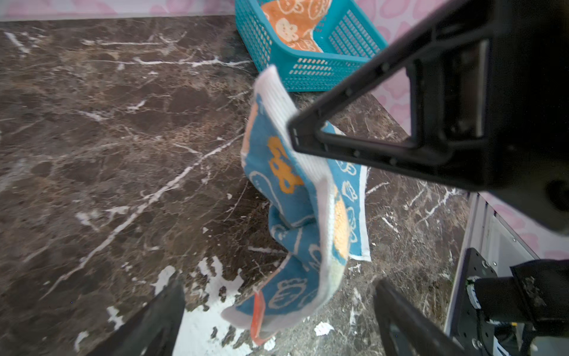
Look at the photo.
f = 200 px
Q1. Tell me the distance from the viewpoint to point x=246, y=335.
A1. 21.4 cm.

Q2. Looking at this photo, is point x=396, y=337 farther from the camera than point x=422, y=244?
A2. No.

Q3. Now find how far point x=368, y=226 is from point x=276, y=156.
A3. 29.3 cm.

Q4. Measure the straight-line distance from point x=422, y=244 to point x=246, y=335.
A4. 35.8 cm.

